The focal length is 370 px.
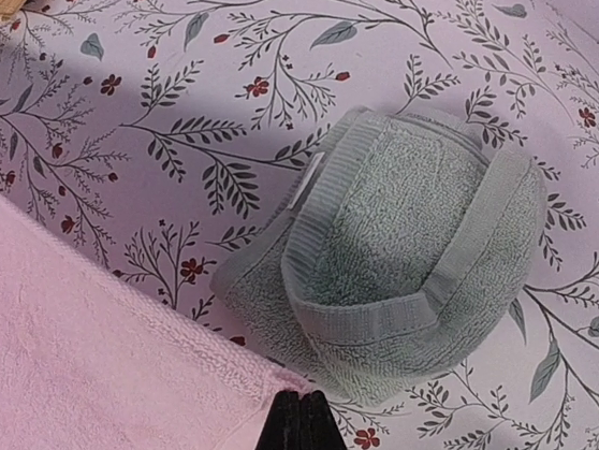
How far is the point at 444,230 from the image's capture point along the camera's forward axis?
14.6cm

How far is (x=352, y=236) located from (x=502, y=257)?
6.5cm

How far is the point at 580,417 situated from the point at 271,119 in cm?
27.5

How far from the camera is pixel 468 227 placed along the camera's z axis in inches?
5.56

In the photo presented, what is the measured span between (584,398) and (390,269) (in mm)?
177

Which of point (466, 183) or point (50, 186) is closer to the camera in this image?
point (466, 183)

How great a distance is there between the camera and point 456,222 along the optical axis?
0.479 ft

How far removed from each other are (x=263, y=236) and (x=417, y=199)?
71 millimetres

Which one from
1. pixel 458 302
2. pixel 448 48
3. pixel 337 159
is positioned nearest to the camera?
pixel 458 302

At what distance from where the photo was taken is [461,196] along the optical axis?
145mm

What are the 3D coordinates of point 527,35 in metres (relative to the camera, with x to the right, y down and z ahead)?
(0.160, -0.131, 0.197)

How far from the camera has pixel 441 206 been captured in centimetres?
14.6

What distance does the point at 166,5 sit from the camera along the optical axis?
22.2cm

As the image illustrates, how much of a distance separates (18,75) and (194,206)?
21.7 centimetres

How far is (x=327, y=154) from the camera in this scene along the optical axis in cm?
17.8

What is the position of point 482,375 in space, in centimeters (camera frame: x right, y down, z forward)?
(10.4, 8.5, 17.8)

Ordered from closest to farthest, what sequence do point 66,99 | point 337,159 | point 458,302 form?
1. point 458,302
2. point 337,159
3. point 66,99

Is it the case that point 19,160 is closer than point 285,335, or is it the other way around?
point 285,335

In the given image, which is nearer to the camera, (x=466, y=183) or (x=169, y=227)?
(x=466, y=183)

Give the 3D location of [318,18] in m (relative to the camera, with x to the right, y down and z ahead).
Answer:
(0.012, -0.132, 0.210)

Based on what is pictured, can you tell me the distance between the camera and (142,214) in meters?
0.205

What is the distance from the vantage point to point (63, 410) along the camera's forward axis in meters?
0.159

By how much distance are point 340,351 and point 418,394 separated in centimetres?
8.6
